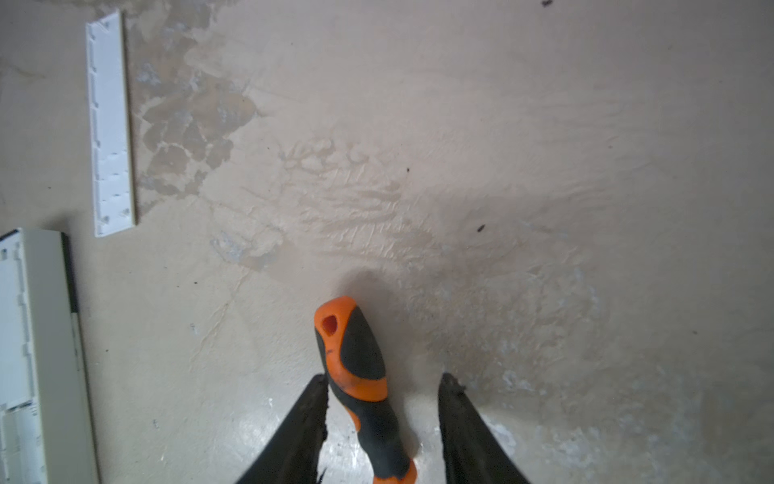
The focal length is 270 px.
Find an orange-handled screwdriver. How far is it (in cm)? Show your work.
Location: (350, 353)
Endpoints: (339, 401), (386, 387)
Apparent size = sqrt((386 - 339)^2 + (401 - 387)^2) = 49 px
Actual size ≈ 2.0 cm
Depth = focal length * actual size / apparent size = 270 * 2.0 / 49 = 11.0 cm
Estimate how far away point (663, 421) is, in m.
0.11
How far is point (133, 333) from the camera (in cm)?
16.2
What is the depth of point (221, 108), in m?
0.17
